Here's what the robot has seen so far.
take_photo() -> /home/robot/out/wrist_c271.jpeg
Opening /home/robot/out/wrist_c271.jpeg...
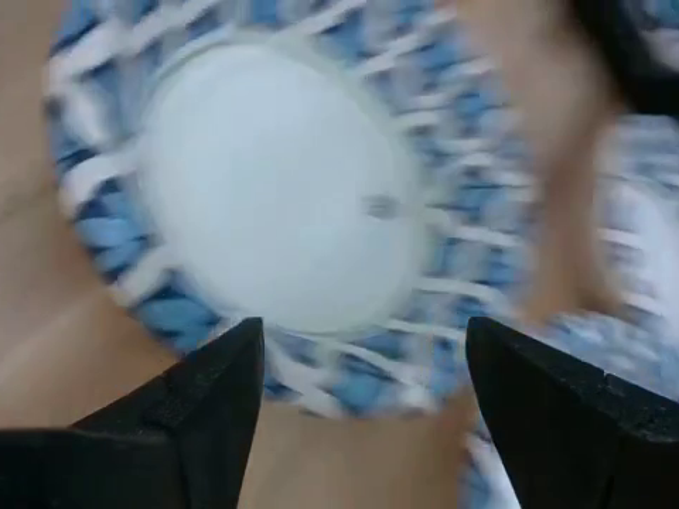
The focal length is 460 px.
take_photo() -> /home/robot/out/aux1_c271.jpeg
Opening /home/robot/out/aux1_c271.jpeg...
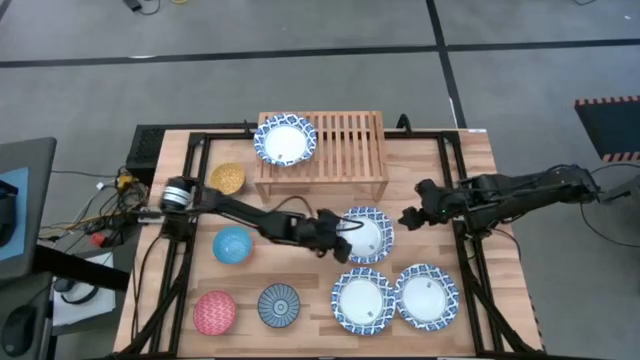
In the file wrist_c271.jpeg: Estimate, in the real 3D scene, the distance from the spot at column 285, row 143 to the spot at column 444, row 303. 9.6 centimetres
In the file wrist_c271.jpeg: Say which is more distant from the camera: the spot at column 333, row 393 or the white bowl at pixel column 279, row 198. the white bowl at pixel column 279, row 198
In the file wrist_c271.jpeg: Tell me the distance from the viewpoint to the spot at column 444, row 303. 19.3 centimetres
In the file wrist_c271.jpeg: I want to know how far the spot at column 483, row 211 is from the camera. 21.3 centimetres
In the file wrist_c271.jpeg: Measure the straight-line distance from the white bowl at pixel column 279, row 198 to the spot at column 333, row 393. 8.5 centimetres
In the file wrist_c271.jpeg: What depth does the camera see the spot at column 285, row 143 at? 19.6 centimetres
